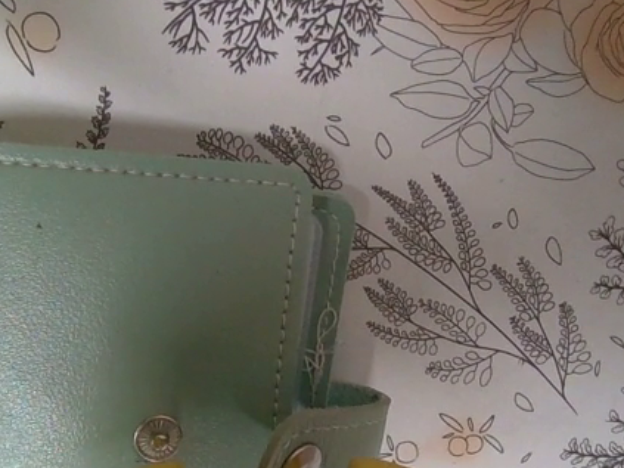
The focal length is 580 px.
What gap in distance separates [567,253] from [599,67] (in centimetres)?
4.2

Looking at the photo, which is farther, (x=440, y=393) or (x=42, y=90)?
(x=440, y=393)

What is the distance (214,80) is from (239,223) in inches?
1.32

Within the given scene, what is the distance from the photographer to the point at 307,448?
0.101 meters

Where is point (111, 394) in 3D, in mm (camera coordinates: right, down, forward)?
(-36, 29, 99)

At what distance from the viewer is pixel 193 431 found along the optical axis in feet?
0.337

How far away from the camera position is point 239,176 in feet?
0.335

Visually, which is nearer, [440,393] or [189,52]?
[189,52]

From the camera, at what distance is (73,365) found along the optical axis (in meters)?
0.098

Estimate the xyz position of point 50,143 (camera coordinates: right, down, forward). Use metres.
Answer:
(-0.052, -0.018, 0.111)

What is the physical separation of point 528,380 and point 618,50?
0.252ft

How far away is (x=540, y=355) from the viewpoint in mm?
140

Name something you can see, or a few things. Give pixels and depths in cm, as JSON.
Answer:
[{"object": "card holder", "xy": [111, 341], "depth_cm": 9.8}]

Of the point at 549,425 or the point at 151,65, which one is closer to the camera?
the point at 151,65

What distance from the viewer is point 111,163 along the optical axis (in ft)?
0.326

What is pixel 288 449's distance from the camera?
9.7cm

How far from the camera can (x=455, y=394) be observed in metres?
0.136

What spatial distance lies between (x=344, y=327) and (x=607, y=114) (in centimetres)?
7.6
